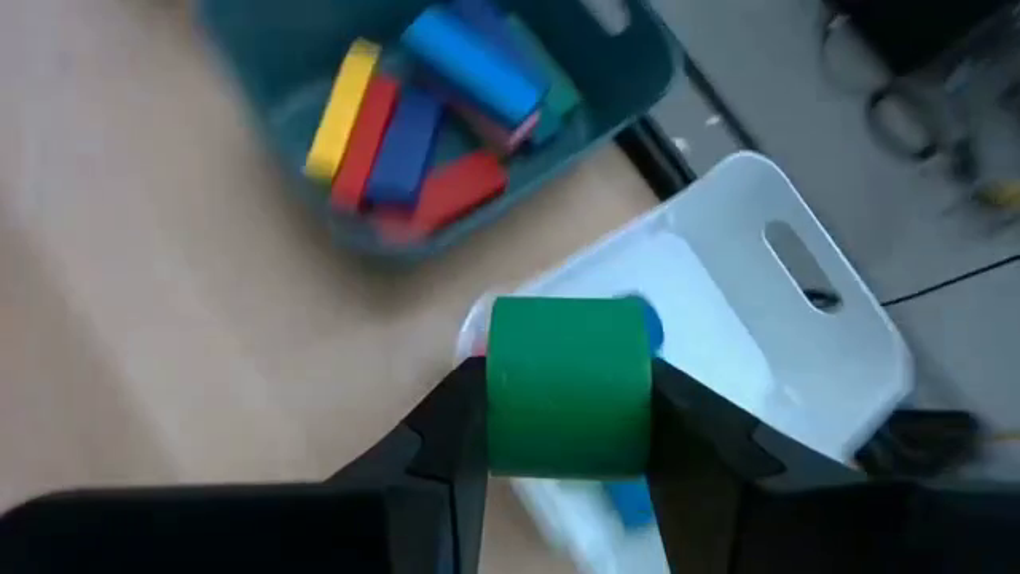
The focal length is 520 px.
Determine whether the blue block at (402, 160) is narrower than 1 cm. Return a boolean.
False
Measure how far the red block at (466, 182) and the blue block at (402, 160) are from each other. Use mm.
36 mm.
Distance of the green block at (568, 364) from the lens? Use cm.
9.0 cm.
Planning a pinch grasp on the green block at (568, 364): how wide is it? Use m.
0.029 m.
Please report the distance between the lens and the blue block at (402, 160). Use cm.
25.5 cm.
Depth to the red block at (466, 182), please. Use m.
0.275 m.
